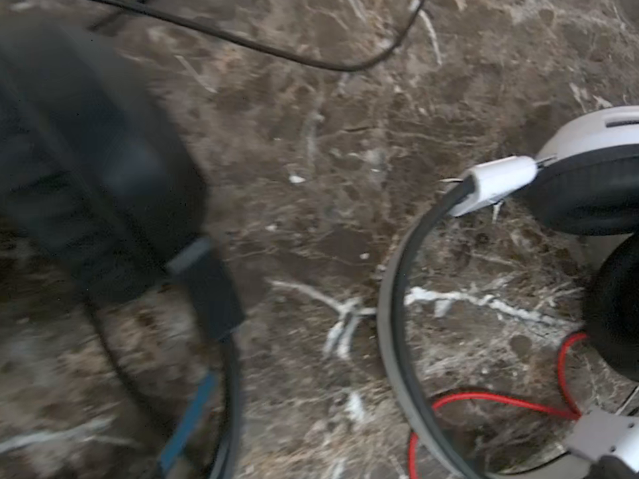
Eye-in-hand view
**Question:** Range to the black headphones at 52,145? (in centimetres)
**Answer:** Somewhere near 13.9 cm.

**Question:** How far into the scene is the surface at 363,59, counting from the camera? (in centimetres)
**Answer:** That's 28.9 cm.

**Question:** What is the depth value of the surface at 594,326? (in centimetres)
**Answer:** I'd estimate 25.9 cm.

**Question:** Which is nearer to us in this shot, the surface at 373,70 or the surface at 547,460?
**Answer:** The surface at 547,460, by the look of it.

**Question:** Range to the surface at 221,395? (in centimetres)
**Answer:** The depth is 21.9 cm.

**Question:** I'd like to know the distance between the surface at 543,38 and the surface at 547,460. (in centimetres)
**Answer:** That's roughly 29.3 cm.

**Question:** I'd like the distance from the camera to the surface at 351,147. (in centimetres)
**Answer:** About 27.1 cm.

